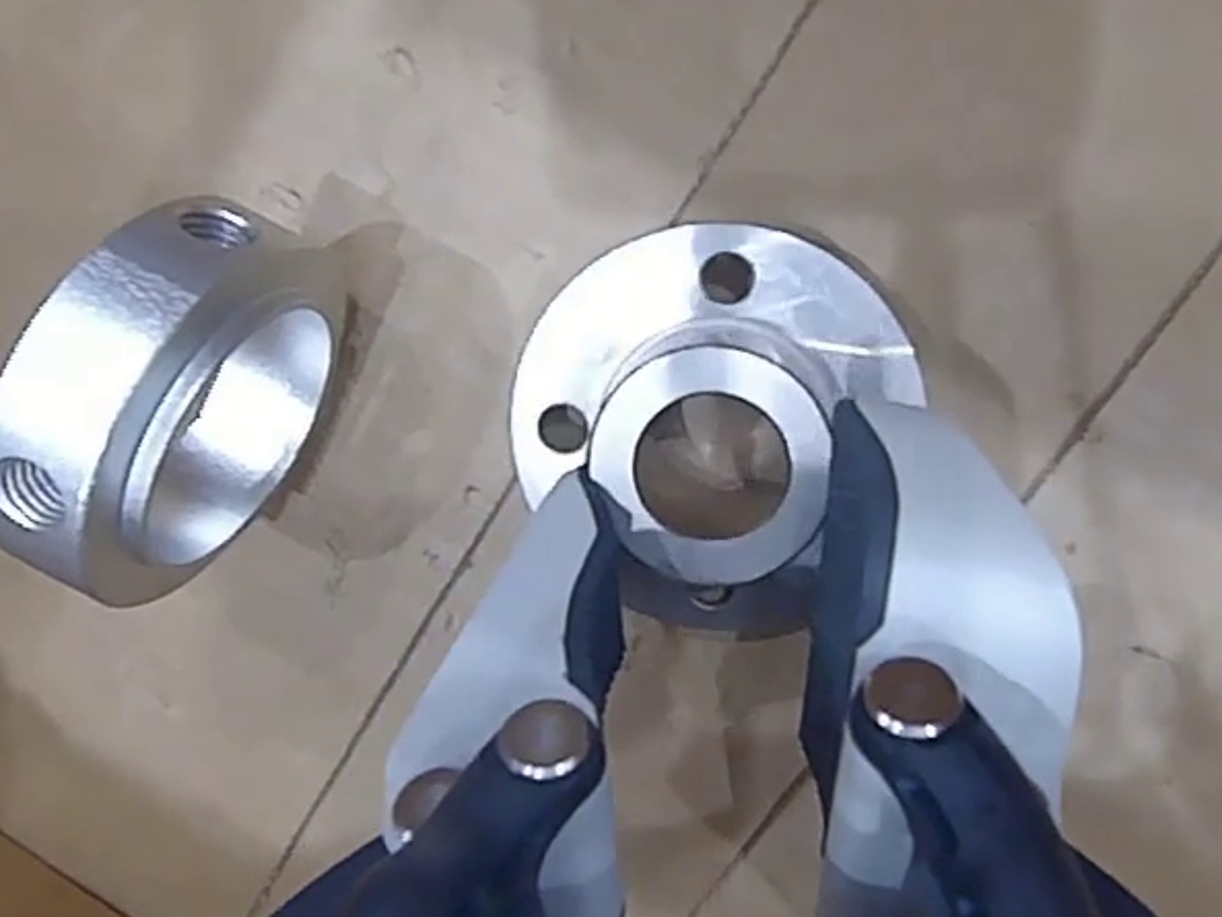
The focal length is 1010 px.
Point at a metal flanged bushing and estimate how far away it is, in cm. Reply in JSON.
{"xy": [153, 406], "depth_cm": 10.3}
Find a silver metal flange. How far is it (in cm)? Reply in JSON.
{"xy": [685, 367], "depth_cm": 12.5}
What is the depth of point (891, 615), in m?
0.09
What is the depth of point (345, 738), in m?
0.16
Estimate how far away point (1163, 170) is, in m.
0.13
